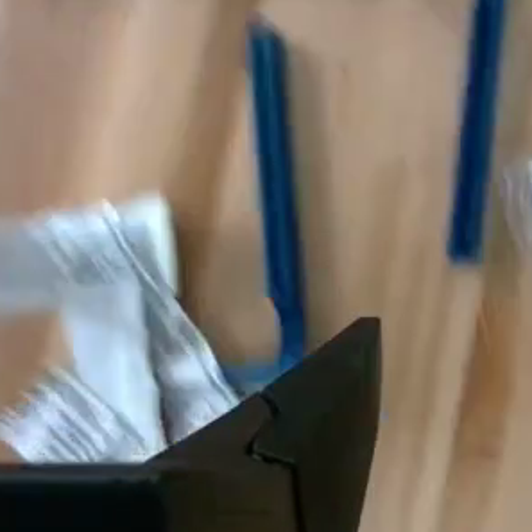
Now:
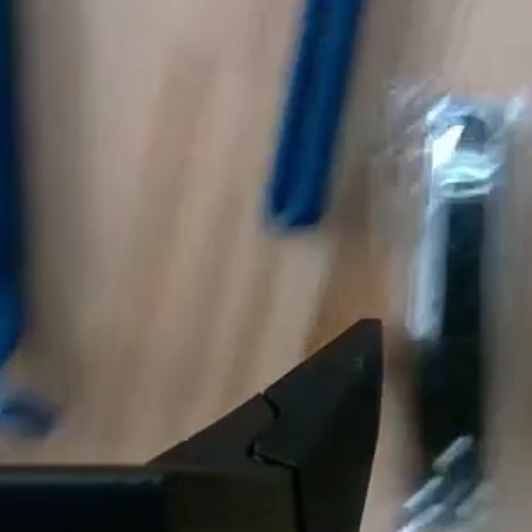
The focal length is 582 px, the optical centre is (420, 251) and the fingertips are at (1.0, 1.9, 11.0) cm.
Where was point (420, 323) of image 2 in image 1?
out of view
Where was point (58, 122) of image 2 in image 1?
[318, 213]
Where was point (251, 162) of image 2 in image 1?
[431, 227]
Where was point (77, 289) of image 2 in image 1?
[331, 316]
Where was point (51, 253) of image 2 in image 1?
[314, 294]
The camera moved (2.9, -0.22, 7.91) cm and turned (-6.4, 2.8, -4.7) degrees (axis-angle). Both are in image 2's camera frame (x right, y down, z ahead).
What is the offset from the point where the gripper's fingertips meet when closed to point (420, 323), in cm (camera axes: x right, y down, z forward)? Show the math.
Match in image 1: out of view, so can't triangulate
Depth by eye ≈ 10.9 cm
Right of the camera = (x − centre x) × depth ÷ focal length = (420 − 420) × 10.9 ÷ 582 = 0.0 cm
Down from the camera = (y − centre y) × depth ÷ focal length = (323 − 251) × 10.9 ÷ 582 = 1.3 cm
Offset = (right, down, depth) − fingertips = (0.0, 1.3, 10.9) − (1.0, 1.9, 11.0) = (-1.0, -0.6, -0.1) cm
Would the fingertips close on that exact spot? yes
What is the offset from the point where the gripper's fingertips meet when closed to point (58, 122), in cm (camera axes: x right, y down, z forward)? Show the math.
Match in image 1: (318, 213)
Lens distortion: small
Corrected for the turn = (318, 213) rotated by (6.4, -2.8, 4.7) degrees = (293, 137)
Disparity in x = 293 − 58 = 235 px
Pixels from centre = 293 − 420 = -127 px
Depth = (focal length × move right − pixels from centre × move ahead) ÷ disparity = (582 × 2.9 − (-127) × 7.91) ÷ 235 = (1687.8 − (-1004.57)) ÷ 235 = 2692.37 ÷ 235 = 11.5 cm
Right of the camera = (x − centre x) × depth ÷ focal length = (58 − 420) × 11.5 ÷ 582 = -7.2 cm
Down from the camera = (y − centre y) × depth ÷ focal length = (122 − 251) × 11.5 ÷ 582 = -2.5 cm
Offset = (right, down, depth) − fingertips = (-7.2, -2.5, 11.5) − (1.0, 1.9, 11.0) = (-8.2, -4.4, 0.5) cm
Would the fingertips close on that exact spot? no
